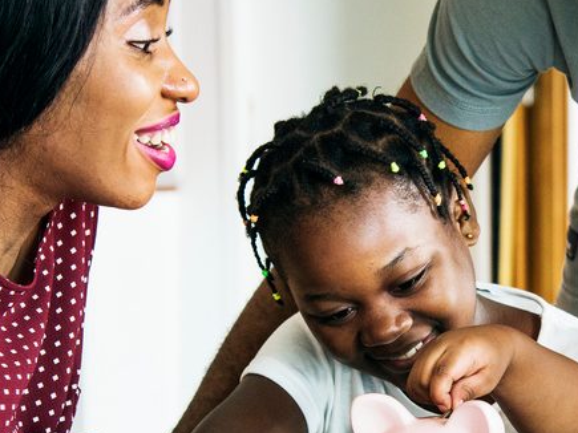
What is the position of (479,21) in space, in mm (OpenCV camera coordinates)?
(228, -235, 1786)

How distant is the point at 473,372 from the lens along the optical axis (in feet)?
4.39

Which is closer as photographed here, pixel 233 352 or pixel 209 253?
pixel 233 352

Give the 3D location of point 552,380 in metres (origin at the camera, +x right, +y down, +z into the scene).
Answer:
(0.25, 0.16, 1.39)

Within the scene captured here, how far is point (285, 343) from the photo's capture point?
1.66 metres

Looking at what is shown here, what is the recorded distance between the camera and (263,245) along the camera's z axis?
1.57 m

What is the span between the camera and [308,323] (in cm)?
154

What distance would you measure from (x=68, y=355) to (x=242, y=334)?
428mm

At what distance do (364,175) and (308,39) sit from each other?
272 centimetres

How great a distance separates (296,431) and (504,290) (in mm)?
297

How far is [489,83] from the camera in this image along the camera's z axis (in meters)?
1.83

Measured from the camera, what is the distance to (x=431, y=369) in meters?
1.32

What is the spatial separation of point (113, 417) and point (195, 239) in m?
0.54

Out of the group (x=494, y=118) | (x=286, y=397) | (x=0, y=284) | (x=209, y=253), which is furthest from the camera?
(x=209, y=253)

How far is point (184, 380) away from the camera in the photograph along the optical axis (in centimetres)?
392

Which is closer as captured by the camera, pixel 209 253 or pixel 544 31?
pixel 544 31

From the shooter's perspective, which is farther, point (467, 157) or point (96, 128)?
point (467, 157)

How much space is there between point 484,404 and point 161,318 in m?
2.70

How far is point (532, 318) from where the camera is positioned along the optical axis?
5.27ft

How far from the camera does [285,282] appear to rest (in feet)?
5.17

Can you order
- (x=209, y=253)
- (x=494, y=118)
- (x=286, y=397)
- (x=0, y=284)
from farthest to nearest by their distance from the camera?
(x=209, y=253)
(x=494, y=118)
(x=286, y=397)
(x=0, y=284)

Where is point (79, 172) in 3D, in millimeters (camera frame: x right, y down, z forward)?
(-185, -39, 1353)

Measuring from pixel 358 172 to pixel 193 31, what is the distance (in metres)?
2.49
